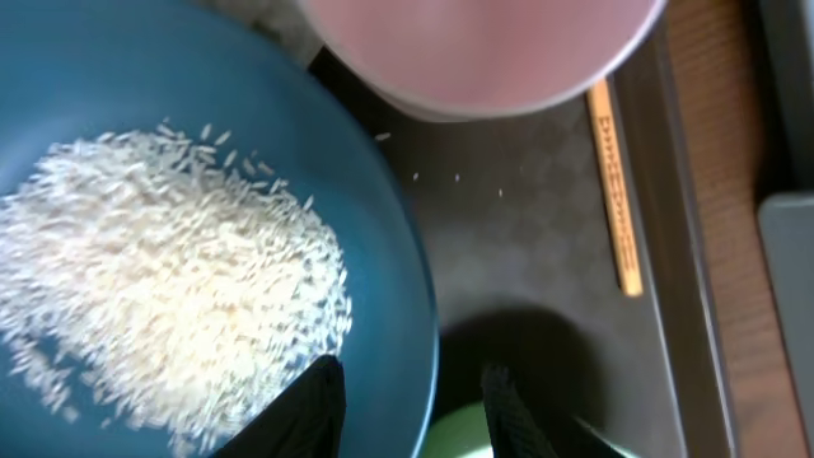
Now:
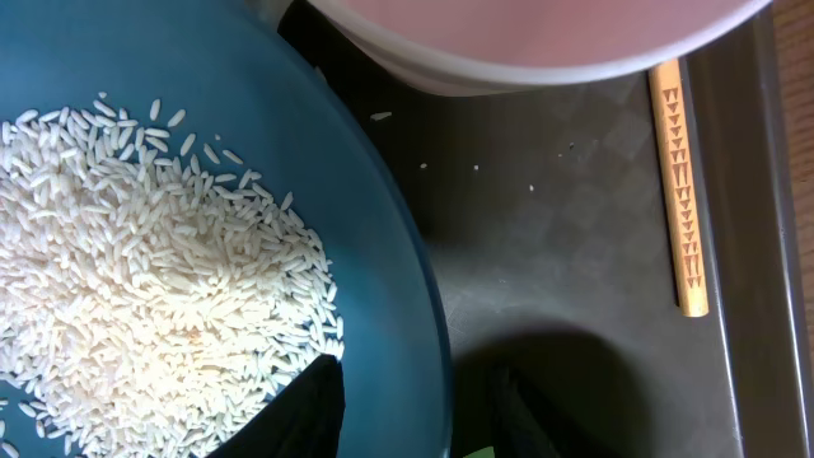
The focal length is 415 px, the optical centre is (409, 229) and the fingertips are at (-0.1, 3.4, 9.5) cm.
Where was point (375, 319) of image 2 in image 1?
[378, 295]
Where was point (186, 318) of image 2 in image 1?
[226, 296]
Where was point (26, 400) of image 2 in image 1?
[87, 368]
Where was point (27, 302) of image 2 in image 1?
[99, 282]
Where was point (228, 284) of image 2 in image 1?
[260, 268]
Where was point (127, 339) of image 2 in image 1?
[179, 313]
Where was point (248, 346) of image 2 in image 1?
[274, 321]
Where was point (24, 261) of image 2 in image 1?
[100, 249]
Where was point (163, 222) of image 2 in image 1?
[211, 218]
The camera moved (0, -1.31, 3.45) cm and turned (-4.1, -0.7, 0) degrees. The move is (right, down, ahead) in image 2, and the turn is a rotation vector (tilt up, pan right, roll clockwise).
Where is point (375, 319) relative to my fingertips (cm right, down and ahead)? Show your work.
Match in image 1: (378, 295)
Lens distortion: small
With the camera's turn undone = (378, 295) rotated by (4.1, 0.7, 0) degrees = (383, 265)
Parallax in y = 265 - 319 = -54 px
Pixels from centre = 265 - 229 = 36 px
Depth = (focal length · move down - pixels from centre · move ahead) / parallax = (415 · (-1.31) - 36 · 3.45) / (-54) = (-543.65 - 124.2) / (-54) = -667.85 / (-54) = 12.4 cm
Right of the camera = (x - centre x) · depth / focal length = (375 - 409) · 12.4 / 415 = -1.0 cm
Down from the camera = (y - centre y) · depth / focal length = (319 - 229) · 12.4 / 415 = 2.7 cm
Offset = (right, down, depth) - fingertips = (-1.0, 2.7, 12.4) - (-0.1, 3.4, 9.5) = (-0.9, -0.7, 2.9) cm
Between the fingers? no
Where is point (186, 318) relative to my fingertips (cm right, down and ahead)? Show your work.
Match in image 1: (226, 296)
Lens distortion: small
With the camera's turn undone = (226, 296) rotated by (4.1, 0.7, 0) degrees = (234, 266)
Parallax in y = 266 - 318 = -52 px
Pixels from centre = 266 - 229 = 37 px
Depth = (focal length · move down - pixels from centre · move ahead) / parallax = (415 · (-1.31) - 37 · 3.45) / (-52) = (-543.65 - 127.65) / (-52) = -671.3 / (-52) = 12.9 cm
Right of the camera = (x - centre x) · depth / focal length = (186 - 409) · 12.9 / 415 = -6.9 cm
Down from the camera = (y - centre y) · depth / focal length = (318 - 229) · 12.9 / 415 = 2.8 cm
Offset = (right, down, depth) - fingertips = (-6.9, 2.8, 12.9) - (-0.1, 3.4, 9.5) = (-6.8, -0.6, 3.4) cm
Between the fingers? no
